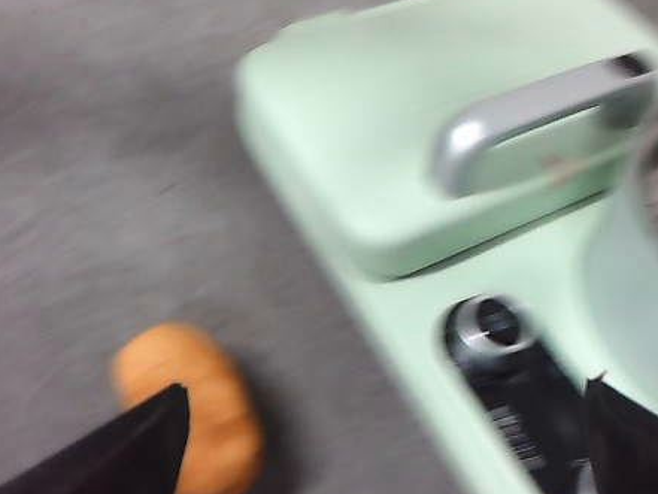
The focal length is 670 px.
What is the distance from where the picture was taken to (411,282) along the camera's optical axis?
0.336 meters

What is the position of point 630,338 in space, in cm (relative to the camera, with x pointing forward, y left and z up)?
(29.0, -13.4, -4.1)

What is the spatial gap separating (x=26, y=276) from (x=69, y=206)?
54mm

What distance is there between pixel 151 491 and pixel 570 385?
0.778 ft

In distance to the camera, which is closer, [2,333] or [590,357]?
[590,357]

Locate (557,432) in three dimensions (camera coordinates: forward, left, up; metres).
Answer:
(0.286, -0.099, -0.080)

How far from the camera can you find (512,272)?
0.340m

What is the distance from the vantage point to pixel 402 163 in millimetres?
339

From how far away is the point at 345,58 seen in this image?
389 millimetres

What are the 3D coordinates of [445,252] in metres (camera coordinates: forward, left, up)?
(0.336, -0.059, -0.003)

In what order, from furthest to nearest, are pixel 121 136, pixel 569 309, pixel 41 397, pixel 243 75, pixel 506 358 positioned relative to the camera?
pixel 121 136, pixel 243 75, pixel 41 397, pixel 569 309, pixel 506 358

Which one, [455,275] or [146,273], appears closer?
[455,275]

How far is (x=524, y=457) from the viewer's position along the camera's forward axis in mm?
279

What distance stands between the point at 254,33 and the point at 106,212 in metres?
0.200

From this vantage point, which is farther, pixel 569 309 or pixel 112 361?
pixel 112 361

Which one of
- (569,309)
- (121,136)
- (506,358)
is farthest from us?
(121,136)

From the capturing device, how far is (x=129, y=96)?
0.497 m

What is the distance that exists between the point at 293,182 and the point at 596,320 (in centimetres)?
17.0

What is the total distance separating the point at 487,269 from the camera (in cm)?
34.1

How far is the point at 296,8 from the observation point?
56.4 cm

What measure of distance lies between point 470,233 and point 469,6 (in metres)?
0.172

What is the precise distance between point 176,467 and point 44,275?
0.319 meters

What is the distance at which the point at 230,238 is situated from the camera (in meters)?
0.422
